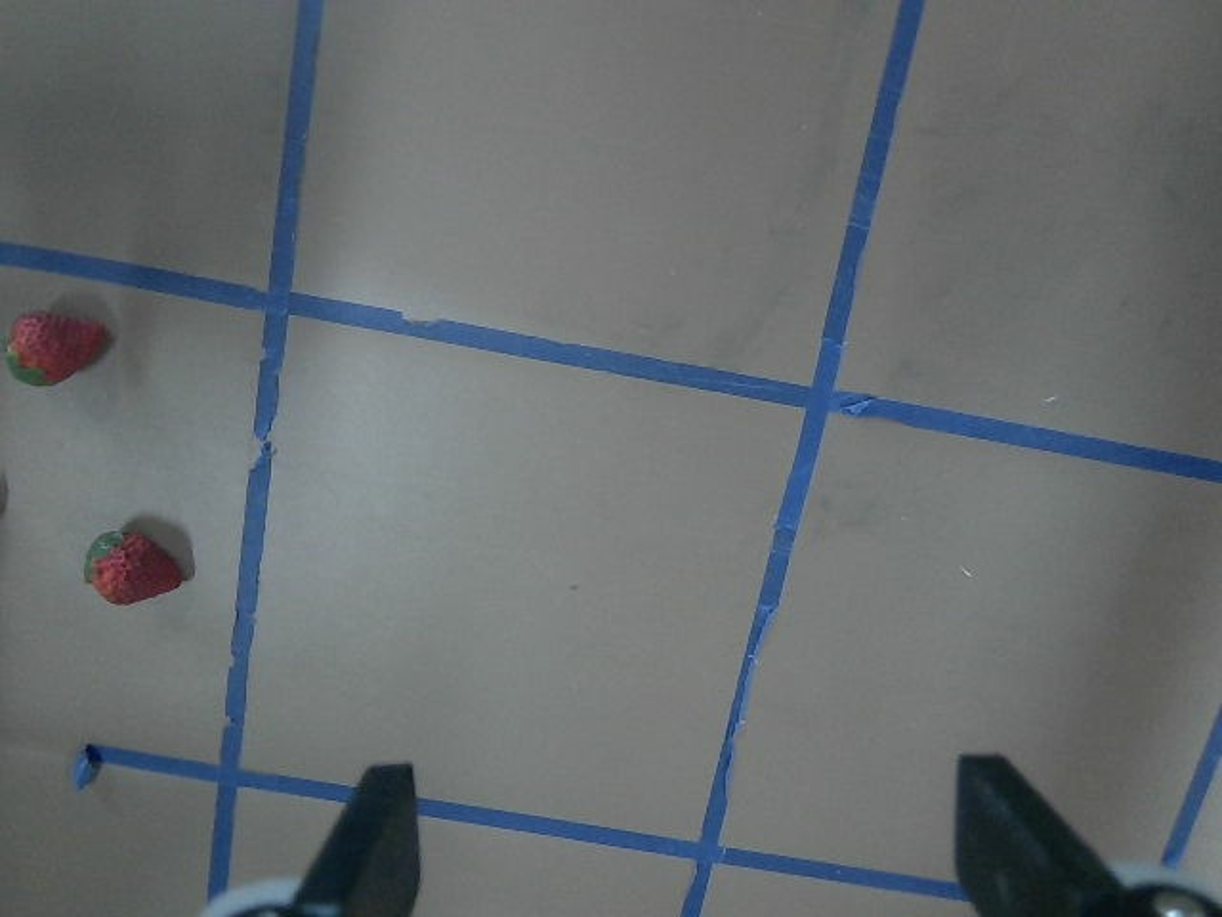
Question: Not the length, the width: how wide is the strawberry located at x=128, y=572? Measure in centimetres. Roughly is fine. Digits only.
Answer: 3

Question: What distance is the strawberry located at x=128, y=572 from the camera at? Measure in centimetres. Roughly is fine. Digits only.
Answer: 39

